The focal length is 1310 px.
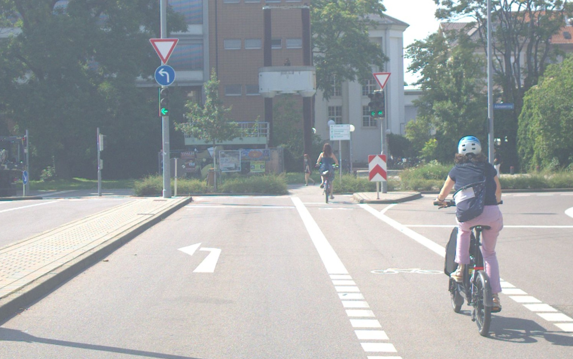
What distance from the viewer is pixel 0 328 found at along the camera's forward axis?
1088cm

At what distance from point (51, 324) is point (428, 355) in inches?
131

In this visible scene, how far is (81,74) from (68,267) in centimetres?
6247

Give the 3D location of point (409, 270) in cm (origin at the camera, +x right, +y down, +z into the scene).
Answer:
(156, 114, 1670)

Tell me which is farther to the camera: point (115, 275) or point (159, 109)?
point (159, 109)

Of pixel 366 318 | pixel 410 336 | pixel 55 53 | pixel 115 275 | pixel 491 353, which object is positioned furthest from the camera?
pixel 55 53

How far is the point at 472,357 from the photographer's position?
9.91 metres

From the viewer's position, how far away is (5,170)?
53742 mm

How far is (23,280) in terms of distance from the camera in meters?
13.6

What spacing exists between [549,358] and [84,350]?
3.49 m

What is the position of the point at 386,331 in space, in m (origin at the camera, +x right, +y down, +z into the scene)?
(0.85, 1.28, 11.20)

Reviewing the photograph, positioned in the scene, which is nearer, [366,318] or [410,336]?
[410,336]

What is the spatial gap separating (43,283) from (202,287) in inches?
71.9

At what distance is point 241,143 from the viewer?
7609cm

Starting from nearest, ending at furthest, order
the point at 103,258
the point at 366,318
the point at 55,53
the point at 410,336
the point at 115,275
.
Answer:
the point at 410,336 → the point at 366,318 → the point at 115,275 → the point at 103,258 → the point at 55,53

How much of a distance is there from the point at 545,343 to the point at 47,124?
220ft

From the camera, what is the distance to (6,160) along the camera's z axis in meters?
61.6

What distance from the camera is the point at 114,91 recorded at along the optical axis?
7651cm

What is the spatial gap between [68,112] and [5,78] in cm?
409

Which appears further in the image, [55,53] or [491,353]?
[55,53]

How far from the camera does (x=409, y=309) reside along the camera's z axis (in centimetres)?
1269

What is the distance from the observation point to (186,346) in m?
10.2

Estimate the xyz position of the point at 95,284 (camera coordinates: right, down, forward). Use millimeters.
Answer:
(-2118, 1153, 14547)
